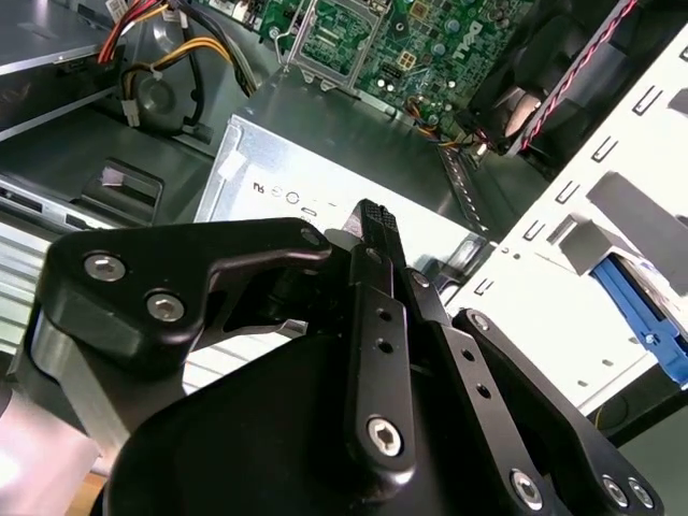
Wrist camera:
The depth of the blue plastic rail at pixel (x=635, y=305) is 12.2 inches.
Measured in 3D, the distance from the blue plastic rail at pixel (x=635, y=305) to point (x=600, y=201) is 3.7 inches.
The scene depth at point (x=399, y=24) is 11.3 inches.
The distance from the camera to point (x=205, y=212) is 8.6 inches.
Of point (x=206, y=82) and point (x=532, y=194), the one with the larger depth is point (x=206, y=82).
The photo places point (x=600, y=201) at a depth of 14.0 inches.
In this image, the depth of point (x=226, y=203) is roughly 8.4 inches.
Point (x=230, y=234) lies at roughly 3.9 inches from the camera.
